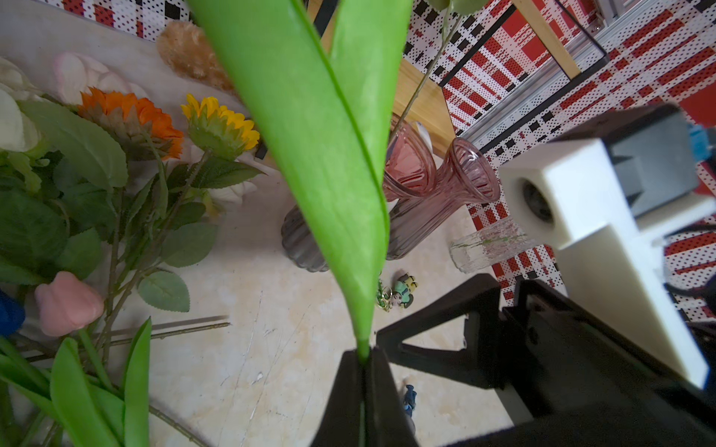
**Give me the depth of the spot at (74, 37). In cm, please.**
Its depth is about 32.4 cm.

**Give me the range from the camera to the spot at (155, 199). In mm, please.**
It's about 255 mm away.

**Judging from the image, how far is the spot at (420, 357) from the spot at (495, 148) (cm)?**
Estimated: 77.5 cm.

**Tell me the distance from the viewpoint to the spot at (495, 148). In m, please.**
It's 0.768 m away.

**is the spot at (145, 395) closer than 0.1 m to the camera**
nope

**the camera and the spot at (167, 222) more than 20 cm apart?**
yep

